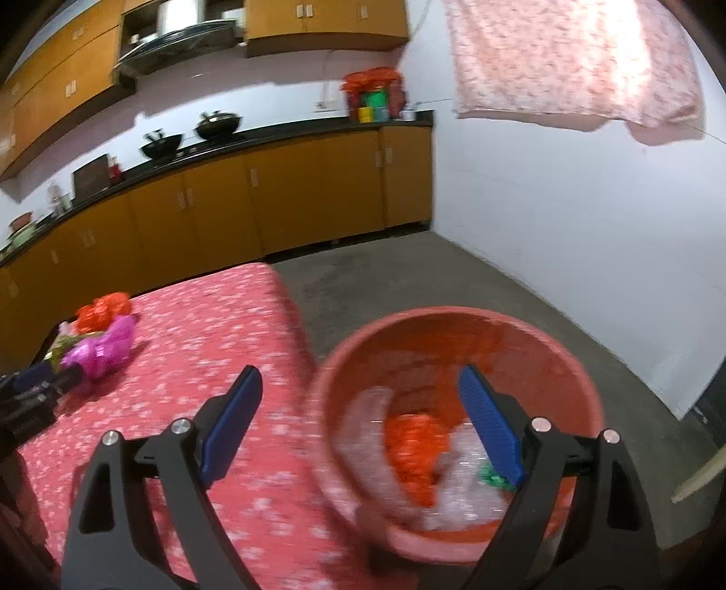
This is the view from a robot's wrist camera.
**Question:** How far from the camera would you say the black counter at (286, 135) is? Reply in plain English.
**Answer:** In camera coordinates, the black counter at (286, 135) has a depth of 1.311 m.

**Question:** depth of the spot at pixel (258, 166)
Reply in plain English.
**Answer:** The camera sees the spot at pixel (258, 166) at a depth of 1.344 m.

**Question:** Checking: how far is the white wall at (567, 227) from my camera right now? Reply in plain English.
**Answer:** The distance from the camera to the white wall at (567, 227) is 0.903 m.

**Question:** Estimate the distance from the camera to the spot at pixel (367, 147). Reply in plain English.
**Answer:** The range from the camera to the spot at pixel (367, 147) is 1.496 m.

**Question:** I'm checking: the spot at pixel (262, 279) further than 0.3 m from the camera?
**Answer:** yes

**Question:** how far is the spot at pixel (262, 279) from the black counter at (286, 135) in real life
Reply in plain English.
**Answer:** A string stretched from the black counter at (286, 135) to the spot at pixel (262, 279) would measure 1.256 m.

